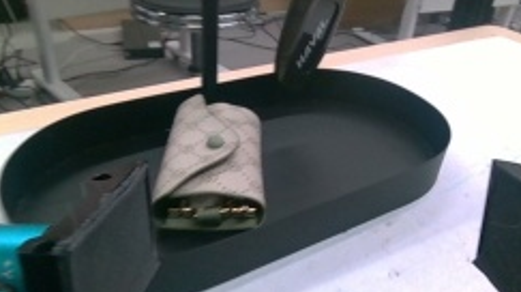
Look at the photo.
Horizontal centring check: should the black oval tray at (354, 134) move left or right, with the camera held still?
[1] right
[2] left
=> 2
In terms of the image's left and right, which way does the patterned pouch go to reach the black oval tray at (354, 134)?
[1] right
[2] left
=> 1
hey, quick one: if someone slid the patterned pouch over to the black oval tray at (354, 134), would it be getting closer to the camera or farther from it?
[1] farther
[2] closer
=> 1
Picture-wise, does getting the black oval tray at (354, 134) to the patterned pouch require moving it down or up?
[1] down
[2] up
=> 1
